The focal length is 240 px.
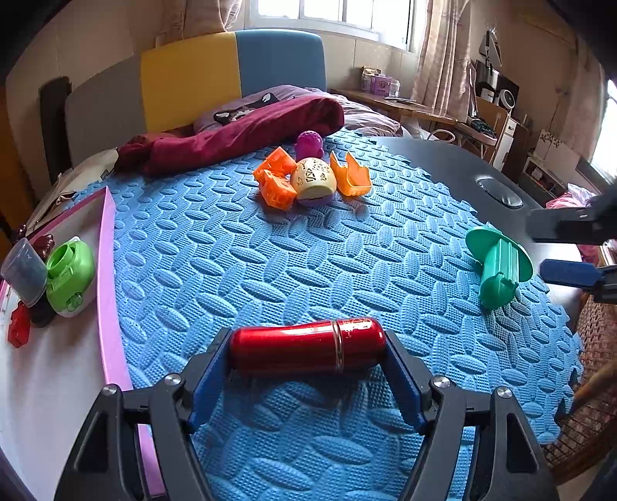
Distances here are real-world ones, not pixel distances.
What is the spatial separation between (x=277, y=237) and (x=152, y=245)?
11.0cm

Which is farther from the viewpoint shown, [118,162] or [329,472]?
[118,162]

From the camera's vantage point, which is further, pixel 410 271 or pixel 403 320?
pixel 410 271

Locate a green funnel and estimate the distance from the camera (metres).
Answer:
[499, 266], 0.126 metres

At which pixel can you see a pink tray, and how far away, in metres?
[106,262], 0.136 metres

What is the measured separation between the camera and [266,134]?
289 mm

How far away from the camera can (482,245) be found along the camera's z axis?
6.38 inches

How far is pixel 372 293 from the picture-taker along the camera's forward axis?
0.490 feet

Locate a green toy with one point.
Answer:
(71, 278)

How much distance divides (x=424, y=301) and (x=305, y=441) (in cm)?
11.5

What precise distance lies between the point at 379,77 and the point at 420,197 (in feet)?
4.084

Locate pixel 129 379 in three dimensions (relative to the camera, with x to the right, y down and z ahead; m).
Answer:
(-0.100, 0.062, 0.095)

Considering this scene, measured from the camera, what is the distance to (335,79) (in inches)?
40.01

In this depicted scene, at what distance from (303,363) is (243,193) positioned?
18.1cm

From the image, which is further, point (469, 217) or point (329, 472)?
point (469, 217)

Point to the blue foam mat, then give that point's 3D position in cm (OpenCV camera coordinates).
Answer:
(239, 266), at (-4.6, -0.2, 15.9)

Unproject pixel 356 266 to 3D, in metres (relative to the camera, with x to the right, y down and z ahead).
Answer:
(0.035, -0.002, 0.164)

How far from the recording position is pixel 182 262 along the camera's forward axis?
6.29 inches

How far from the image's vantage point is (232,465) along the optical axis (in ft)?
0.254

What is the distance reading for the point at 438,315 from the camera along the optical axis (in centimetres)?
13.9

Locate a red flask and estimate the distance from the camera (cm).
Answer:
(308, 346), 10.1 cm

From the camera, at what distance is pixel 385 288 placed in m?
0.152
